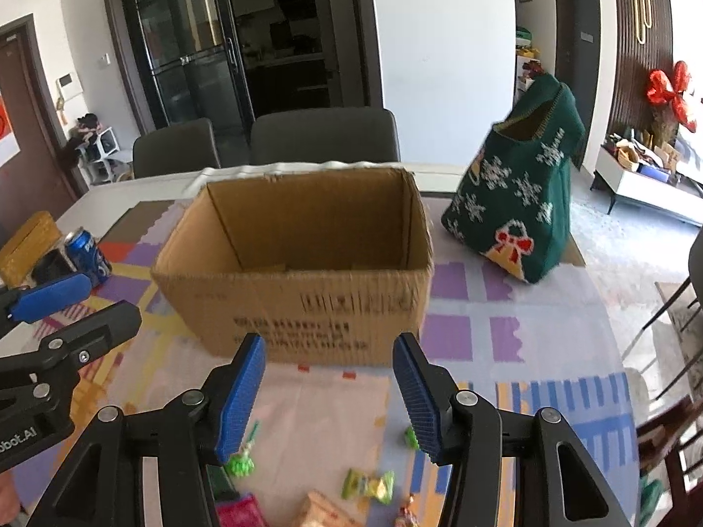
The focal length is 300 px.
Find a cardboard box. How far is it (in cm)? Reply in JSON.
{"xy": [315, 262], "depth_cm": 39.7}
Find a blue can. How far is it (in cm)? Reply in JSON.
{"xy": [85, 255], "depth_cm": 40.6}
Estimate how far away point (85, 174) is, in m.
1.67
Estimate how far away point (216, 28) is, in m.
1.19
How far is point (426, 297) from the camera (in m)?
0.21
